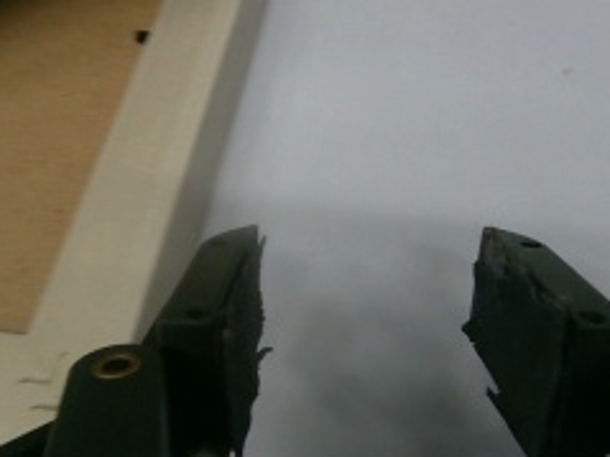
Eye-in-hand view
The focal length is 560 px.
Please compare the spot at pixel (x=225, y=274) and the spot at pixel (x=289, y=425) and say which is nearer to the camera. Use a full sentence.
Answer: When the spot at pixel (x=225, y=274) and the spot at pixel (x=289, y=425) are compared by distance to the camera, the closer is the spot at pixel (x=225, y=274).
Of the spot at pixel (x=218, y=414) and the spot at pixel (x=88, y=274), which sits deeper in the scene? Use a full sentence.
Answer: Measured from the camera, the farther of the spot at pixel (x=218, y=414) and the spot at pixel (x=88, y=274) is the spot at pixel (x=88, y=274).
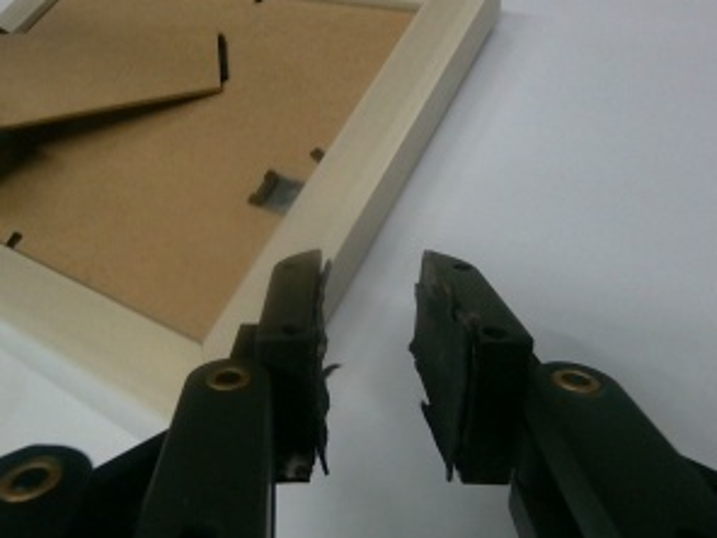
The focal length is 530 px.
Please compare the spot at pixel (x=112, y=127) and the spot at pixel (x=141, y=13) and say which is nearer to the camera. Use a full sentence.
Answer: When the spot at pixel (x=112, y=127) and the spot at pixel (x=141, y=13) are compared by distance to the camera, the closer is the spot at pixel (x=112, y=127).
Of the spot at pixel (x=136, y=369) and the spot at pixel (x=400, y=110), which sits deeper in the scene? Use a full sentence.
Answer: Measured from the camera, the farther of the spot at pixel (x=136, y=369) and the spot at pixel (x=400, y=110) is the spot at pixel (x=400, y=110).
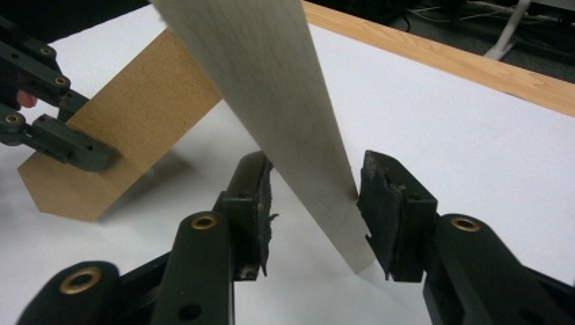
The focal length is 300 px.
Of the spot at pixel (x=362, y=308) and the spot at pixel (x=412, y=267), which sits deeper in the scene? Use a full sentence.
Answer: Measured from the camera, the farther of the spot at pixel (x=362, y=308) and the spot at pixel (x=412, y=267) is the spot at pixel (x=362, y=308).
